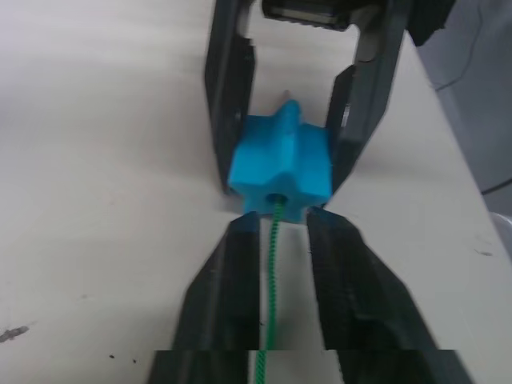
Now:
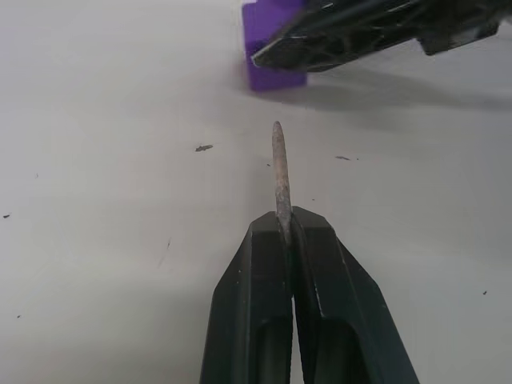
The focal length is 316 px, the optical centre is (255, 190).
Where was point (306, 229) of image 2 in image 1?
on the gripper
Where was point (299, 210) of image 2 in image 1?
on the gripper
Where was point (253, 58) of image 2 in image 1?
moved
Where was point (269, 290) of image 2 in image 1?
on the gripper
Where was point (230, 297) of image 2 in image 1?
on the gripper
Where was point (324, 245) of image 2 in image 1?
on the gripper
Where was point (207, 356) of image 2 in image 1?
on the gripper
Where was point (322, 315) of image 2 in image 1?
on the gripper
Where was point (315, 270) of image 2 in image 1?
on the gripper
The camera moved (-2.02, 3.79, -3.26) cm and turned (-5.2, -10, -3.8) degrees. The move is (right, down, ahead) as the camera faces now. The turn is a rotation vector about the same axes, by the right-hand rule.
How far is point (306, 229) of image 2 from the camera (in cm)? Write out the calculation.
Same point in image 1: it moves with the camera, so can't triangulate
Estimated depth ≈ 7.6 cm
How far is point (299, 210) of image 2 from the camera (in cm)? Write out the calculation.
Same point in image 1: it moves with the camera, so can't triangulate
Estimated depth ≈ 9.1 cm
